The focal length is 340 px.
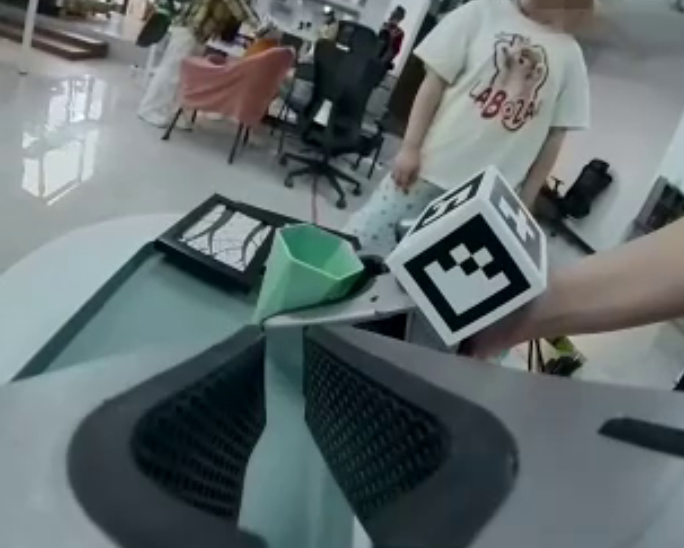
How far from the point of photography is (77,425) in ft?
0.188

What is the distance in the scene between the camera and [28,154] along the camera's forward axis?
1199 millimetres

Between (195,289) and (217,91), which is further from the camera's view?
(217,91)

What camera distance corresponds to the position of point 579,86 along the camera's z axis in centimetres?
83.5

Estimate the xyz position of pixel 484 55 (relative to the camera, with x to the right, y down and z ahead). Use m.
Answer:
(0.425, -0.577, 0.803)

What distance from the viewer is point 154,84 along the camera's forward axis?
1.812 meters

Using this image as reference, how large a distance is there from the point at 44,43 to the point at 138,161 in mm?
2509

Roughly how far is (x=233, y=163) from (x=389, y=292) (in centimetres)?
210.7

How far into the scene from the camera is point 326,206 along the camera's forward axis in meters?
2.160

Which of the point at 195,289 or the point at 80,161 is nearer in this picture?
the point at 195,289

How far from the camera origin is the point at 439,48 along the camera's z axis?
2.744 ft

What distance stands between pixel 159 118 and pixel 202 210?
2.156m

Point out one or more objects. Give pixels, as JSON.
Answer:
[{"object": "cup", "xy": [305, 262]}]

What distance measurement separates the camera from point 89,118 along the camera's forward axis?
168.9 centimetres

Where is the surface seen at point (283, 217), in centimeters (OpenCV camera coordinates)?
(-8.4, -8.0, 48.8)

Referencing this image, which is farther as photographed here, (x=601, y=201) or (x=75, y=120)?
(x=601, y=201)

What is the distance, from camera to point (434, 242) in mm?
190

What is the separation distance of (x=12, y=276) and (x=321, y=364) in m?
0.305
